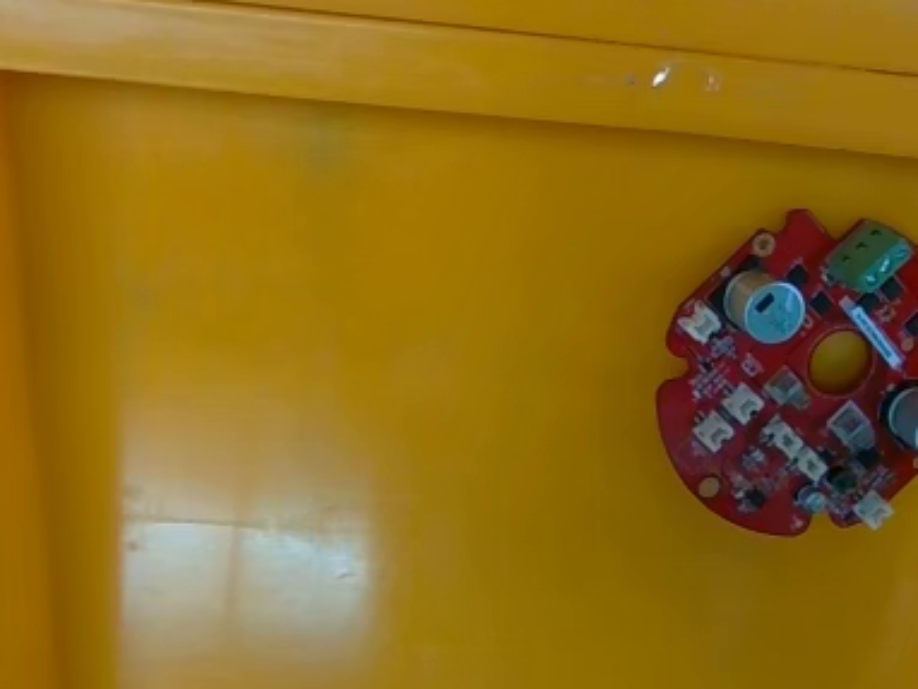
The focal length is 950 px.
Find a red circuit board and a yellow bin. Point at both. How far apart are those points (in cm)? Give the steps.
Red circuit board: pixel (760, 474), depth ~ 26.2 cm
Yellow bin: pixel (356, 73), depth ~ 16.9 cm
Offset in the image plane ~ 13.1 cm
Depth offset = 26.2 - 16.9 = 9.3 cm
Distance = sqrt(offset in the image plane**2 + depth offset**2) = sqrt(13.1**2 + 9.3**2) = 16.1 cm
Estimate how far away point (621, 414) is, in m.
0.269
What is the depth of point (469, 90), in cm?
17.1
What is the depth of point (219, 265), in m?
0.246
